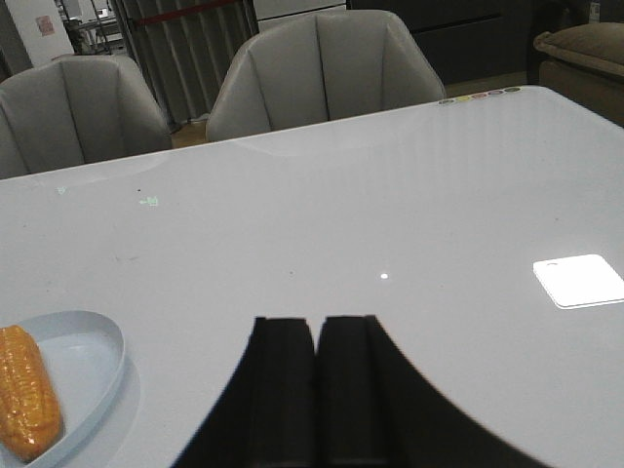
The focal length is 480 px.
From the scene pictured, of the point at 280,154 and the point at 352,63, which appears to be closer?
the point at 280,154

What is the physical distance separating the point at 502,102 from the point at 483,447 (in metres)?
0.807

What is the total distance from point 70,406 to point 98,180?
52.3 cm

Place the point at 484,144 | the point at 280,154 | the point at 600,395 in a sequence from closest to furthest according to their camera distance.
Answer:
the point at 600,395, the point at 484,144, the point at 280,154

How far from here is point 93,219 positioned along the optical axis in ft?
2.184

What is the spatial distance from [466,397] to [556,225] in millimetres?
225

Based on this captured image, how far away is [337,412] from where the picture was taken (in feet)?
0.281

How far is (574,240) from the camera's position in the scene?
1.404ft

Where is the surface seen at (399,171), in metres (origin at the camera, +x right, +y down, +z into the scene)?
(0.118, -0.067, 0.626)

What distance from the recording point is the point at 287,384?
92mm

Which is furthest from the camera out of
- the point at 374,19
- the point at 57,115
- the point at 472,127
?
the point at 57,115

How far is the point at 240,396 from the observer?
88mm

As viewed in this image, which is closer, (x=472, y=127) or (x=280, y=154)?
(x=472, y=127)

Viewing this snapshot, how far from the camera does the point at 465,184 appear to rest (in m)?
0.560

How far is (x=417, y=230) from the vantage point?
0.490 m

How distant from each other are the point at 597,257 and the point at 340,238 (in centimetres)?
22.9

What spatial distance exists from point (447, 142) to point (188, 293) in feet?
1.384

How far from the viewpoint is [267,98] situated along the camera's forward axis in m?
1.013

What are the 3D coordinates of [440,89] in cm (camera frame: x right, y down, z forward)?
(24.6, -25.0, 90.4)

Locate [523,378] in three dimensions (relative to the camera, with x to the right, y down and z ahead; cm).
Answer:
(13.7, 10.0, 31.0)

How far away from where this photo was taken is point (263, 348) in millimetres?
102

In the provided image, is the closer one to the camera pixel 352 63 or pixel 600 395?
pixel 600 395

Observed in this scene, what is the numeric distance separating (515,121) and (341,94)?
39.8 cm
